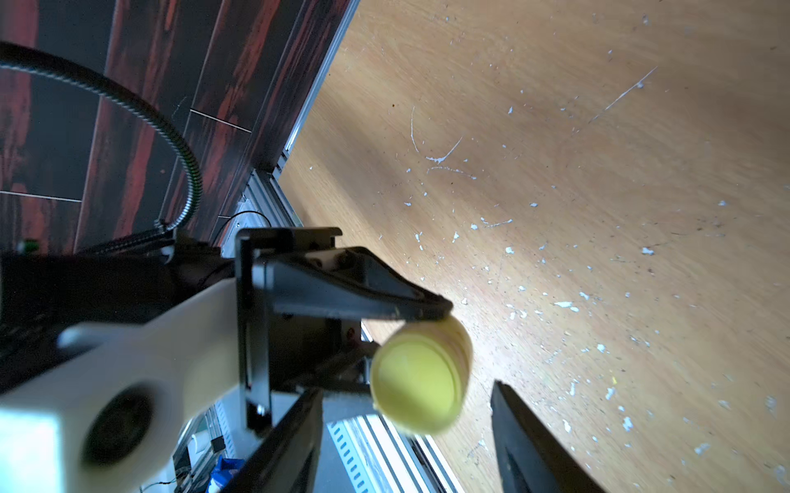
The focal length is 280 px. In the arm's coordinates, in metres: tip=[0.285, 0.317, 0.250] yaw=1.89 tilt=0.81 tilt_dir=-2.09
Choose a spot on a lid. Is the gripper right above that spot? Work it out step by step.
Lid: at (417, 378)
Where the gripper would land: (401, 401)
Gap right in the picture ≈ 0.006 m
Gap up in the picture ≈ 0.009 m
Picture right, in the arm's axes = (cos(yaw), sin(yaw)) = (cos(1.89), sin(1.89)) = (-0.314, 0.949)
Picture up, in the arm's axes = (-sin(yaw), cos(yaw)) = (-0.949, -0.314)
Move = gap right × picture right + gap up × picture up = 0.006 × (-0.314, 0.949) + 0.009 × (-0.949, -0.314) = (-0.010, 0.003) m
Target = tip + move = (0.285, 0.317) + (-0.010, 0.003) = (0.275, 0.320) m
Length of the move = √((-0.010)² + 0.003²) = 0.010 m
Lined up (within 0.02 m)? 0.010 < 0.02, so yes
